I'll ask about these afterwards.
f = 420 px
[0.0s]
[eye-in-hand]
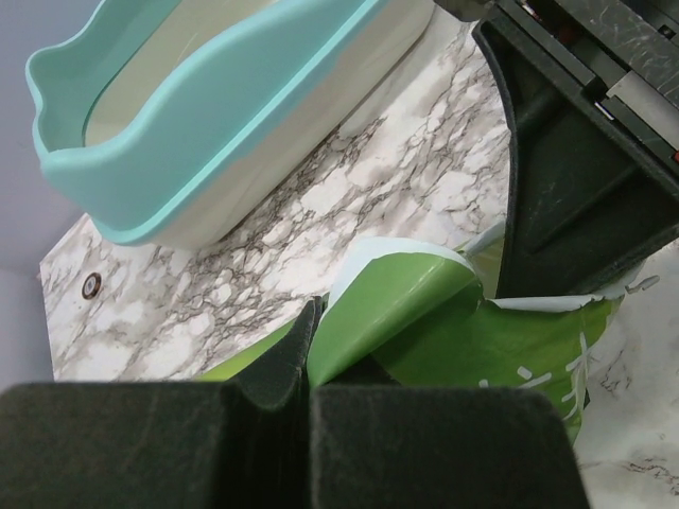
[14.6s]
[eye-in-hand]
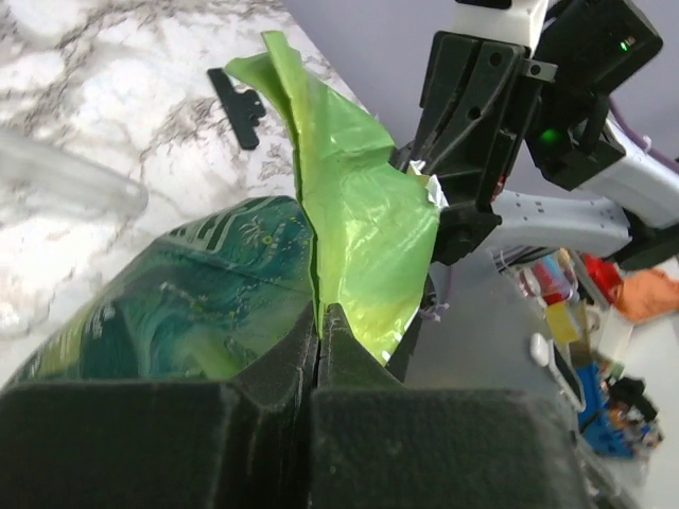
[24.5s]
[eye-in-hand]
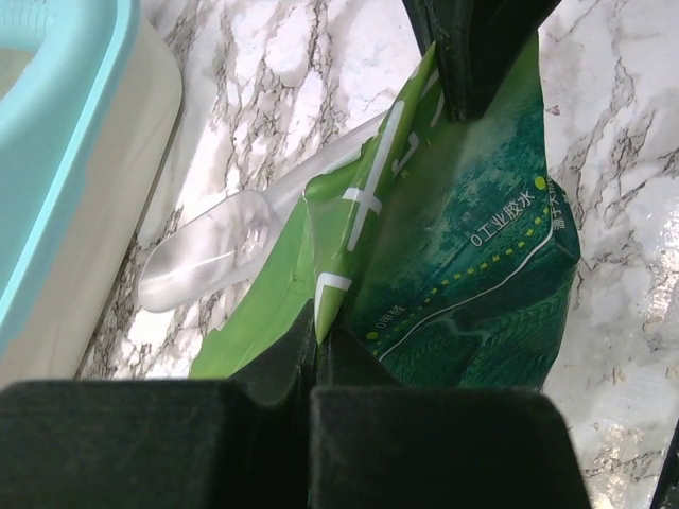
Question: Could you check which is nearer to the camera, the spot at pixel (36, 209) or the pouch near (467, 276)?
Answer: the pouch near (467, 276)

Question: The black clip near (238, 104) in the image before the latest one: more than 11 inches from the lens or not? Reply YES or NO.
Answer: YES

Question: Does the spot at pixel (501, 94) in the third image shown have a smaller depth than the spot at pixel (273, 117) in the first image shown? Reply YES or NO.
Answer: YES

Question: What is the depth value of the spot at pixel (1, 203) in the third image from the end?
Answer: about 24.1 inches

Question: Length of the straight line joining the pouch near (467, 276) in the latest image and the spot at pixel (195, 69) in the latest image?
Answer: about 14.4 inches

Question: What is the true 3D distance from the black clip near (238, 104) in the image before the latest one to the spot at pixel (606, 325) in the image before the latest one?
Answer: about 114.8 inches

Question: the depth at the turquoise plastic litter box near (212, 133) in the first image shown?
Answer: about 14.7 inches

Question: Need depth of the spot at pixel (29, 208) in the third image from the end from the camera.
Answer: about 25.1 inches

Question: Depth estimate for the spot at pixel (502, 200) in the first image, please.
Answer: about 13.4 inches

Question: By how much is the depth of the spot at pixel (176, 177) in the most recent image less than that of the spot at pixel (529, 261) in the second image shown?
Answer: 18.2 inches

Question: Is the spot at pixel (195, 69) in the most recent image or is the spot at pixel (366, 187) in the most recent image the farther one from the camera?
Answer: the spot at pixel (195, 69) in the most recent image

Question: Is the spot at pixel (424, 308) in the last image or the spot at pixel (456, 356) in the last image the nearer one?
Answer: the spot at pixel (424, 308) in the last image

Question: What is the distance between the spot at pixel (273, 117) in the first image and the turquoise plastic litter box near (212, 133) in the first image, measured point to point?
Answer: about 2.2 inches

